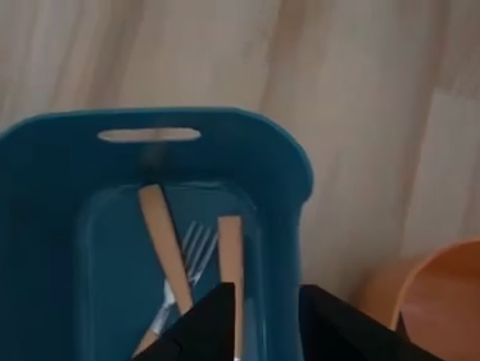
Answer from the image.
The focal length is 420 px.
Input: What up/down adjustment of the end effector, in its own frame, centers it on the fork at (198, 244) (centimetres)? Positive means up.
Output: -6.6
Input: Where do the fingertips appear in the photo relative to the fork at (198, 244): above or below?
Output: below
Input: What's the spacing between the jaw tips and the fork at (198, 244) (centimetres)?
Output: 22.9
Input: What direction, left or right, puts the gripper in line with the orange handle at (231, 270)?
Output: left
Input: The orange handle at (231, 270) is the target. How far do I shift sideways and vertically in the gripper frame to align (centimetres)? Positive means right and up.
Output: [-1.5, -8.2]
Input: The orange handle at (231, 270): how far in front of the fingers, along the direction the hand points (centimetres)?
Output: 20.2
